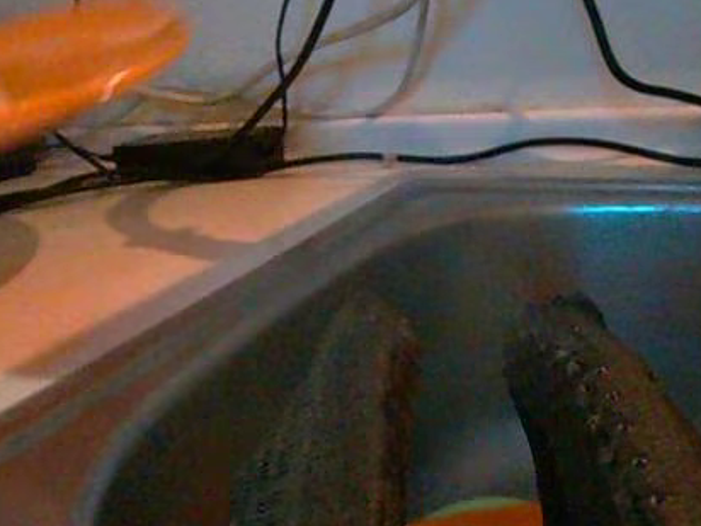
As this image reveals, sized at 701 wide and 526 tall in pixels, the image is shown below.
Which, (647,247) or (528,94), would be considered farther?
(528,94)

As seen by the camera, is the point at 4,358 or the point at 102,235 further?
the point at 102,235

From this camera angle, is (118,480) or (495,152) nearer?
(118,480)

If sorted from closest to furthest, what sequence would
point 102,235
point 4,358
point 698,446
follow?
point 698,446, point 4,358, point 102,235

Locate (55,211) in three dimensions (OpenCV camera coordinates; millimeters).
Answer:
(-215, -37, 517)

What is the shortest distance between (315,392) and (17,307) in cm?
29.9

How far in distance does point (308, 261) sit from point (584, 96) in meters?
0.244

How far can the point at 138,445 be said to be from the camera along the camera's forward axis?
22.0cm

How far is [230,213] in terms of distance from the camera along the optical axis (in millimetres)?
457

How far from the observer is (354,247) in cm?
36.8

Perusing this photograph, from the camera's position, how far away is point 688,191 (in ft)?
1.232

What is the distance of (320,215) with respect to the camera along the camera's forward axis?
435mm

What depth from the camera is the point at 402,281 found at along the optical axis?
1.230 ft

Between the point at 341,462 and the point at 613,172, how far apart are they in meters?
0.418

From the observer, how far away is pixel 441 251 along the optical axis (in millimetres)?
392

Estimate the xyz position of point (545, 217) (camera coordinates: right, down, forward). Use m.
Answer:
(0.116, -0.027, 0.397)

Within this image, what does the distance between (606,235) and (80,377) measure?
0.287 m

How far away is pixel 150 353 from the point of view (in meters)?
0.266

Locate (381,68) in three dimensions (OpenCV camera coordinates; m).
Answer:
(0.024, -0.149, 0.525)

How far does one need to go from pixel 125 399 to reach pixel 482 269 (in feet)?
0.742

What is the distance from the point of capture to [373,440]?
0.221 ft

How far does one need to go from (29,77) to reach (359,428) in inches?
9.50

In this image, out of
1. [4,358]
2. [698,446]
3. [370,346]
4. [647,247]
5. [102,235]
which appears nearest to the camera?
[698,446]
